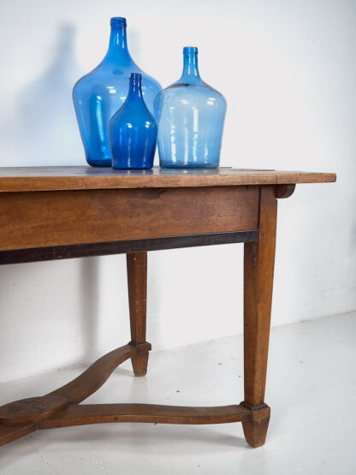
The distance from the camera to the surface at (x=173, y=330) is 3.22 metres.
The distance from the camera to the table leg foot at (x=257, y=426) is 2.33 metres.
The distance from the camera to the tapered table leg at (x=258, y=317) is 2.29 metres.
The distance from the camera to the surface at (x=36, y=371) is 2.88 metres.
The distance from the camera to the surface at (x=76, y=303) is 2.95 metres.
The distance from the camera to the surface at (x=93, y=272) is 2.98 metres.
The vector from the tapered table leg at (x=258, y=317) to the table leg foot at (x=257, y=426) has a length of 0.30 metres.
